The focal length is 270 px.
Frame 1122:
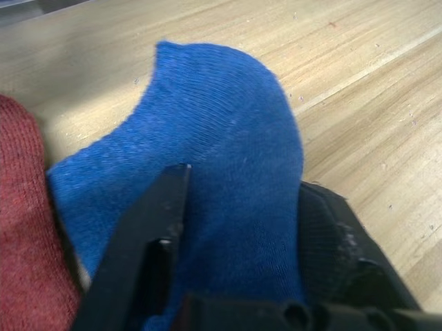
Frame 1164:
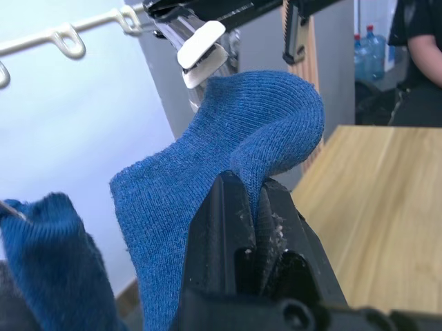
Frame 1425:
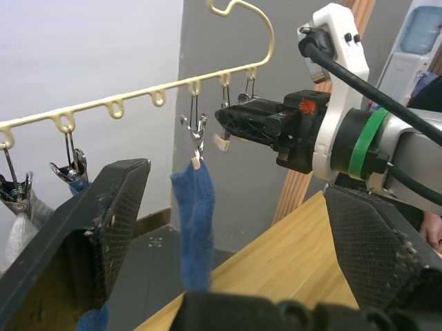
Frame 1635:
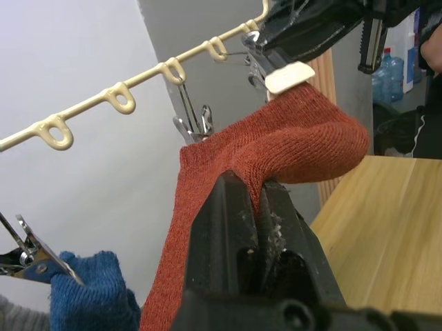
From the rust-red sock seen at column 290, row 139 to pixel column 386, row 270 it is 291 millimeters.
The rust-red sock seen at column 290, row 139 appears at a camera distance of 91 millimeters.
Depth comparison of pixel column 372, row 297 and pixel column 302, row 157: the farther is pixel column 372, row 297.
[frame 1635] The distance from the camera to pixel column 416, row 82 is 1063 millimeters.
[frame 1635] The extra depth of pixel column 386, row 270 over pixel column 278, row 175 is 206 millimeters.
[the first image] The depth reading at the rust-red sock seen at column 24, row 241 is 86 millimeters.
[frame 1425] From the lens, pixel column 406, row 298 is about 63 millimeters away.
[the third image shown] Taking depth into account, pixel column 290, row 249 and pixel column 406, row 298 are 470 millimeters apart.
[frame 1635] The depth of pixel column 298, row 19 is 137 millimeters.
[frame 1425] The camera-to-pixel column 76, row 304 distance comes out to 65 millimeters.
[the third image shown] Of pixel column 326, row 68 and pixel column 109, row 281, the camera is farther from pixel column 326, row 68.
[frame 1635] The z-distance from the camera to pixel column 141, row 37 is 787 millimeters.
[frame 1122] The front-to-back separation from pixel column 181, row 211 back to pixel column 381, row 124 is 66 millimeters.
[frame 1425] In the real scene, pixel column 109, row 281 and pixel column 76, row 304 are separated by 9 millimeters, point to point.
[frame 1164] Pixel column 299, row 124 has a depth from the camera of 93 millimeters.
